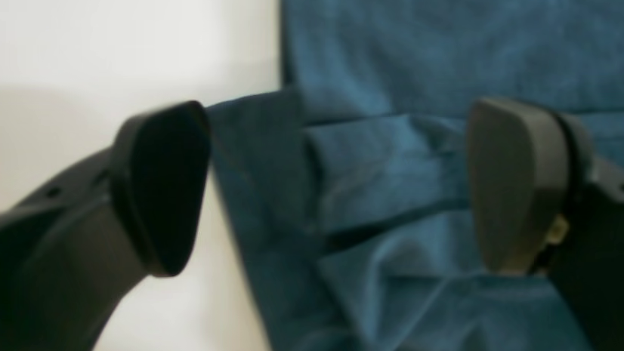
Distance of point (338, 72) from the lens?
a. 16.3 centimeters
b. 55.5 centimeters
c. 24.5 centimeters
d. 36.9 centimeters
a
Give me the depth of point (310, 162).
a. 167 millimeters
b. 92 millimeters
a
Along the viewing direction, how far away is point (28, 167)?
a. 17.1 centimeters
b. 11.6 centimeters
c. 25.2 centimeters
a
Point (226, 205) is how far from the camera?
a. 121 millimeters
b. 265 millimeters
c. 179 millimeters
c
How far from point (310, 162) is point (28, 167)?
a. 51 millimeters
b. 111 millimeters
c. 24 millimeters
b
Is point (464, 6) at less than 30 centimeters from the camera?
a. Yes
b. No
a
